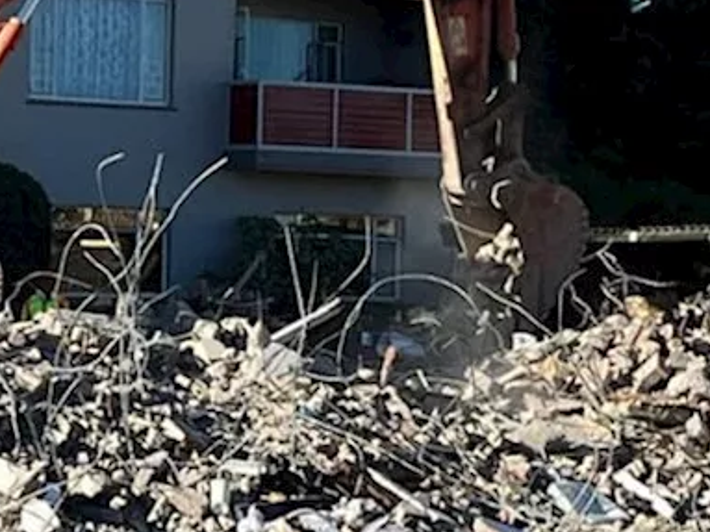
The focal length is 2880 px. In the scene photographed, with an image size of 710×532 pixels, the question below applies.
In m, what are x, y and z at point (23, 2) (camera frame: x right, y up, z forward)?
(-2.15, 1.71, 18.70)

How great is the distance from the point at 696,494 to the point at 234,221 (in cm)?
1628

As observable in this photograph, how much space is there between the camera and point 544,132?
36.3m

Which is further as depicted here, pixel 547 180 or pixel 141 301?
pixel 547 180

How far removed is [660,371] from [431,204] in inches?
599

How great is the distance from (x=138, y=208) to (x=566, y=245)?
39.8 feet

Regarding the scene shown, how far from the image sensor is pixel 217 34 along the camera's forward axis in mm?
32056

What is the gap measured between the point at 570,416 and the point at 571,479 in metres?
1.55

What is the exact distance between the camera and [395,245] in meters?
32.8

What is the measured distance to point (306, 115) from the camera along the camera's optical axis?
104ft

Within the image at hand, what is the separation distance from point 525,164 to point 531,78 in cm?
1587

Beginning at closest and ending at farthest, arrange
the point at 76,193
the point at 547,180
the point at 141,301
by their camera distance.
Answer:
the point at 141,301, the point at 547,180, the point at 76,193

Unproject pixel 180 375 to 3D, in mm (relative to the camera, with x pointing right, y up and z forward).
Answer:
(-974, -611, 16183)

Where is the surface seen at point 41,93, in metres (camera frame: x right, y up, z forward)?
(-3.34, 1.84, 30.81)

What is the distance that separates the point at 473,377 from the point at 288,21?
618 inches

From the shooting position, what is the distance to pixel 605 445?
16.3 m

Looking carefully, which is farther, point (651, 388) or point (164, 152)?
point (164, 152)

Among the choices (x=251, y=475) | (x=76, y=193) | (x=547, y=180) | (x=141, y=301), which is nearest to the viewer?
(x=251, y=475)

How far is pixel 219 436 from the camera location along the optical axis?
49.0ft

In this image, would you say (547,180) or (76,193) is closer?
(547,180)

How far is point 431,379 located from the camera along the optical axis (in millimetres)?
18063

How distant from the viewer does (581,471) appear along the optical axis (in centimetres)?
1588

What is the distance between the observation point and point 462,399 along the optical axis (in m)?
17.2
